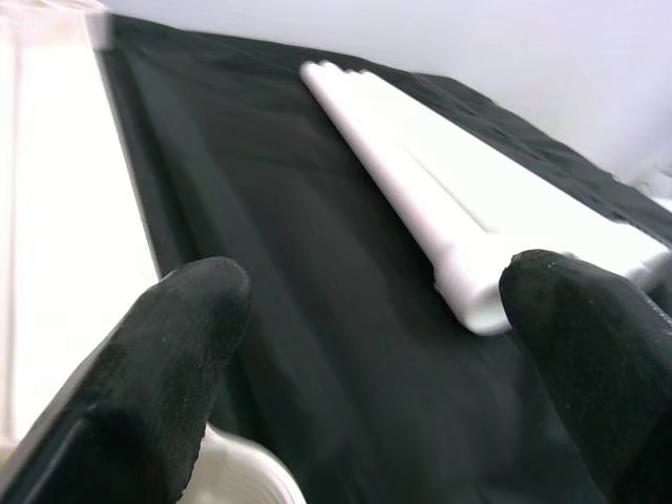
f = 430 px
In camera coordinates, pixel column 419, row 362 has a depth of 20.6 cm.
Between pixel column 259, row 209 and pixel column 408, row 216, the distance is 10.1 cm.
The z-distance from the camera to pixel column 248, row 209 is 27.1 cm.
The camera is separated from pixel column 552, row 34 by 81.0 cm.
